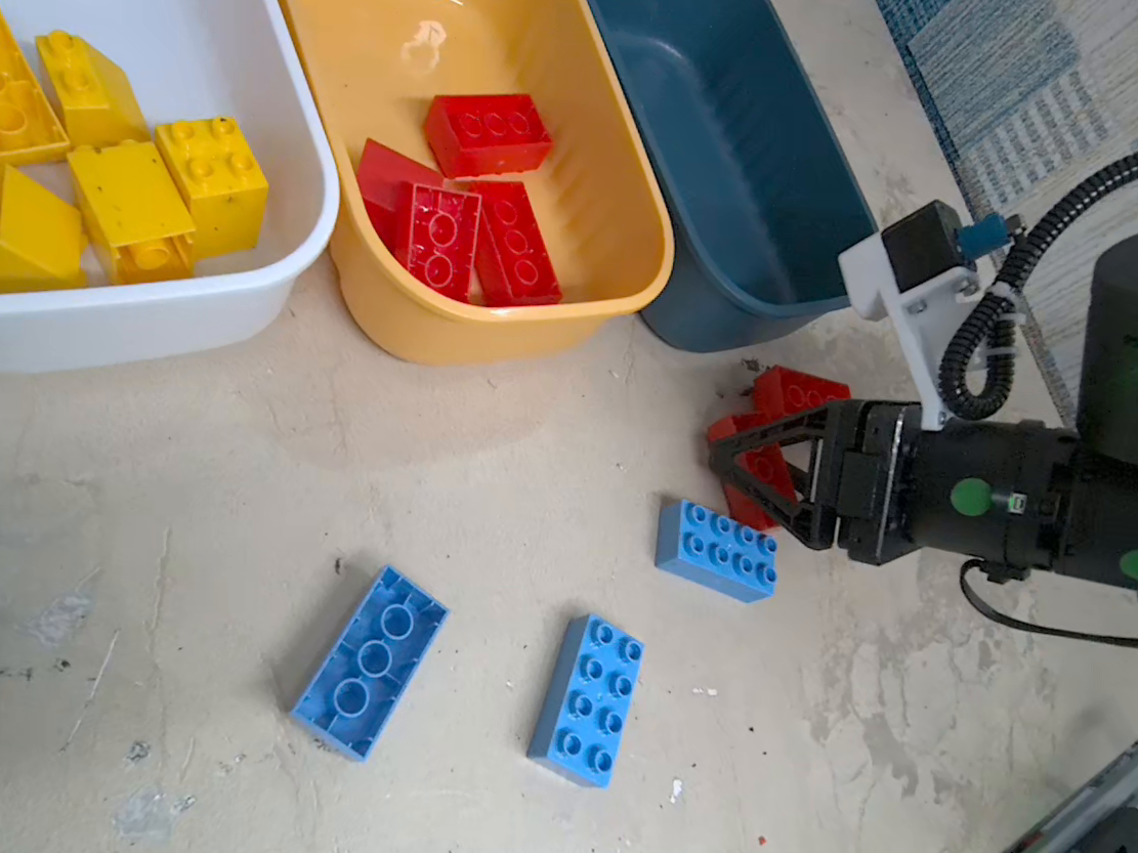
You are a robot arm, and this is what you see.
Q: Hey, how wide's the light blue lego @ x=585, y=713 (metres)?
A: That'd be about 0.04 m.
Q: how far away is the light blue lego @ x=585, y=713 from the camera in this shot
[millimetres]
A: The depth is 292 mm.
